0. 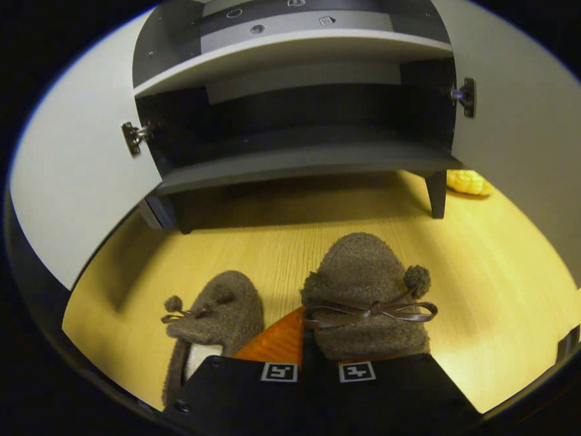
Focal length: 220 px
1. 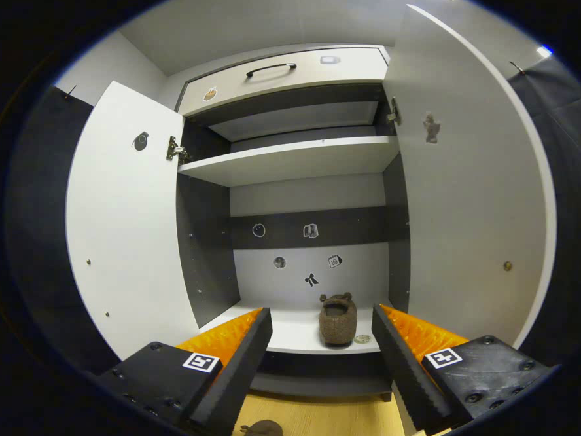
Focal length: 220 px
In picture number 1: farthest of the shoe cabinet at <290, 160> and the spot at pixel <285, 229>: spot at pixel <285, 229>
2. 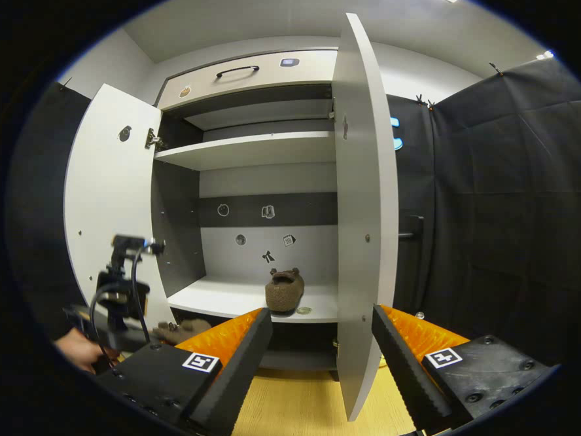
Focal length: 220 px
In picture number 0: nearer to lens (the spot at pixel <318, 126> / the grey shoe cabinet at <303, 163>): grey shoe cabinet at <303, 163>
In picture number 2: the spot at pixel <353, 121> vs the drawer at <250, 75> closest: spot at pixel <353, 121>
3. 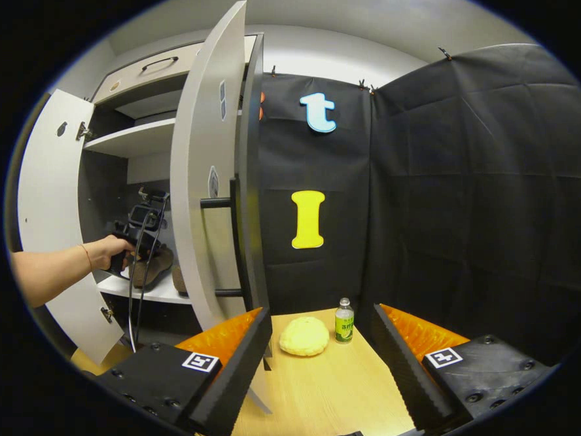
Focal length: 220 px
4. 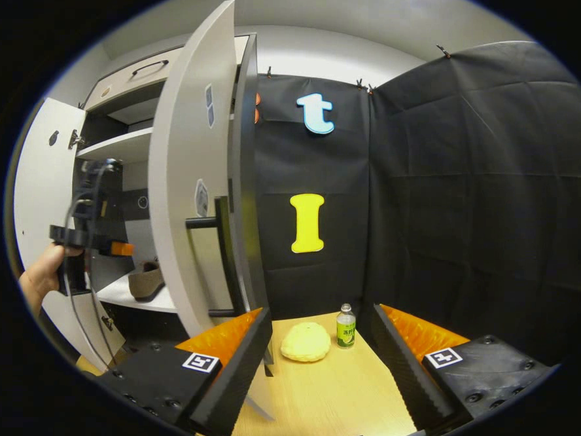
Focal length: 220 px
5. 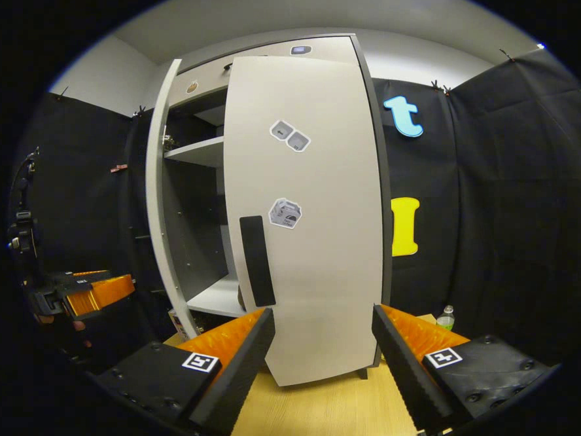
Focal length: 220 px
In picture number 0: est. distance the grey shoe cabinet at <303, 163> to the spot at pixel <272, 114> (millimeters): 327
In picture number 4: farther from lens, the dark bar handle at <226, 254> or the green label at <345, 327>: green label
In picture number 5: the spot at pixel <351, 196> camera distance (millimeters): 327
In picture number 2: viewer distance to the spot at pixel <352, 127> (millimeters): 229
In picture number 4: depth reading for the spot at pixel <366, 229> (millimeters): 1198
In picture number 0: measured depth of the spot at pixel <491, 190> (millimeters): 275
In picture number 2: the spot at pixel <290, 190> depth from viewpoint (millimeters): 713
